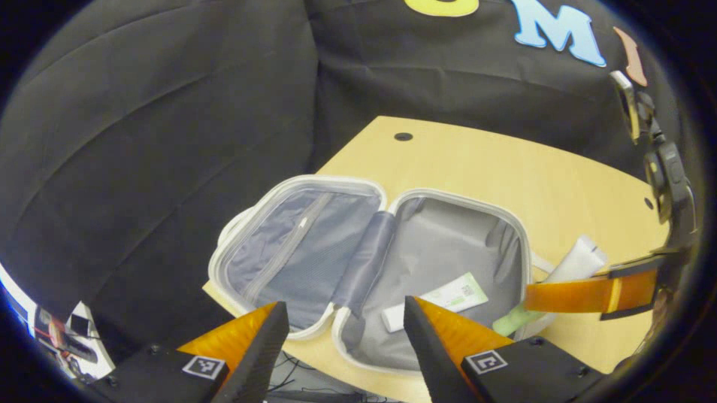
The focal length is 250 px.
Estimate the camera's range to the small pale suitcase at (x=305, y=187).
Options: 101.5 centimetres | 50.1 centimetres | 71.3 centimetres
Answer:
50.1 centimetres
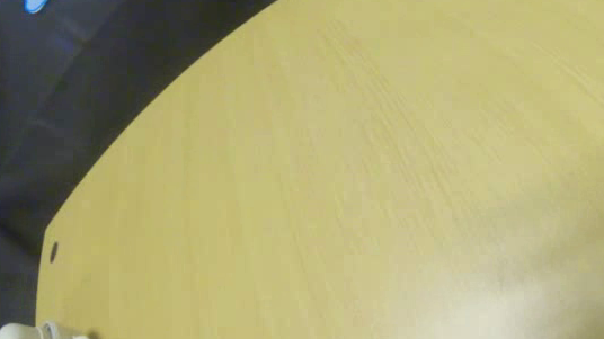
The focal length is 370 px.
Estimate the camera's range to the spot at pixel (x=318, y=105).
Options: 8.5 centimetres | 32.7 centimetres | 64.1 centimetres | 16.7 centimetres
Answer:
32.7 centimetres
